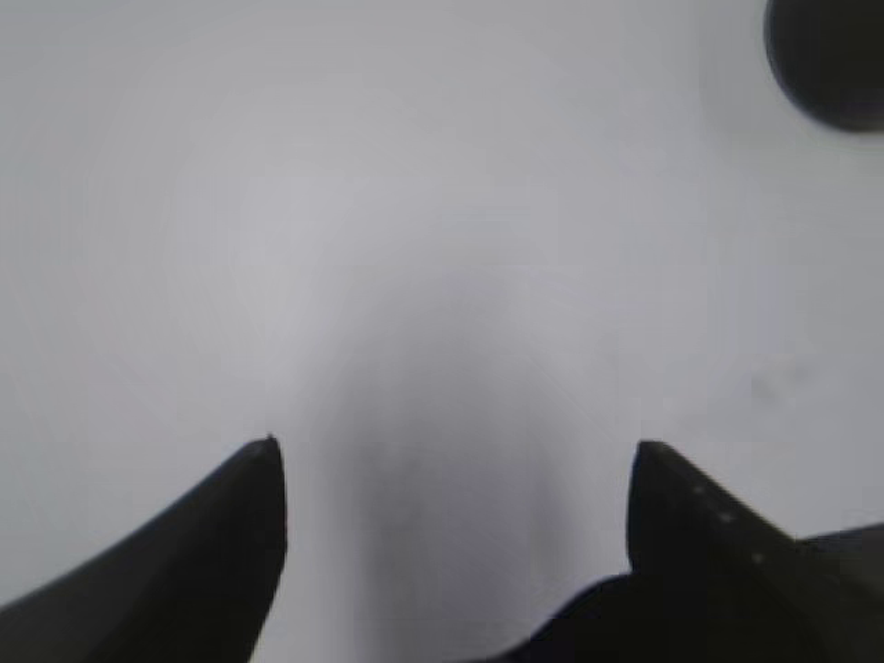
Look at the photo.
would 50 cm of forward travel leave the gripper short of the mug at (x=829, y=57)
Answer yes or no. No.
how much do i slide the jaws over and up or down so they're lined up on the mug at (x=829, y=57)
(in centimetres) Right: 16.2 cm, up: 7.2 cm.
